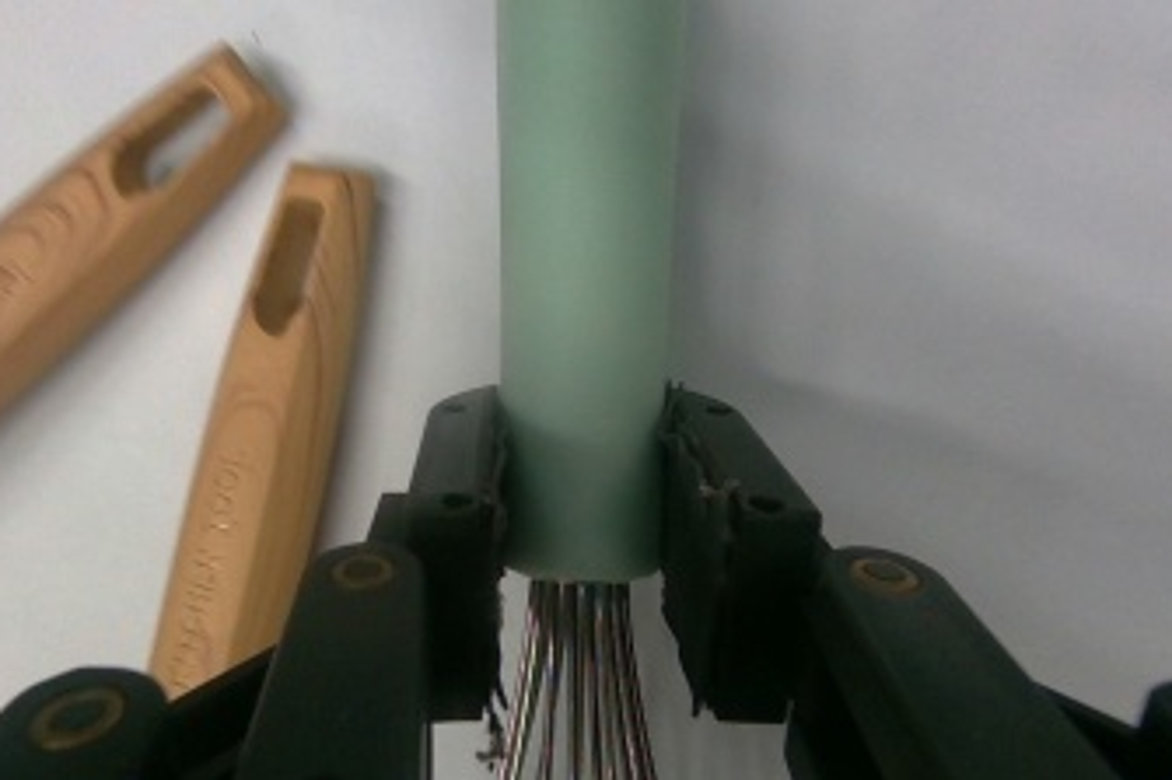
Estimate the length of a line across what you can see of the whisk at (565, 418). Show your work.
Real span ≈ 1.8 cm
Edge pixels: (508, 418), (655, 420)
Apparent span = √((655 − 508)² + (420 − 418)²) = 147 px
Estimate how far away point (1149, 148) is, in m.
0.108
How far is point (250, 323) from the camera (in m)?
0.123
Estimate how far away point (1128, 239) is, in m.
0.108
